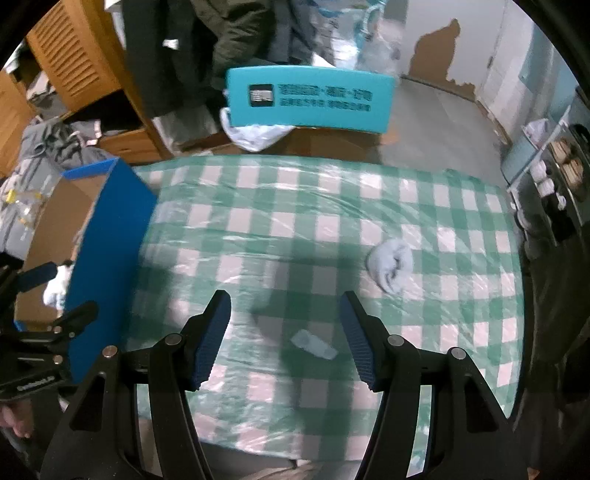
What's the range from the camera to the spot at <310, 209>?
Answer:
about 30.6 centimetres
Does the spot at <177, 92> lie farther from the camera than the spot at <220, 288>?
Answer:
yes
Less than 18 centimetres between the lens and the spot at <311, 94>?
Answer:
no
Give the depth of the spot at <151, 311> relative to the camera.
Answer:
about 25.2 centimetres
I need to know: is the spot at <334, 46> over 20 centimetres from the camera?
Answer:
yes
In this image, is the spot at <263, 78> over 16 centimetres away from the camera?
Answer:
yes
Distance of the spot at <311, 94> relative to the spot at <177, 92>?
Answer:
about 35.2 centimetres
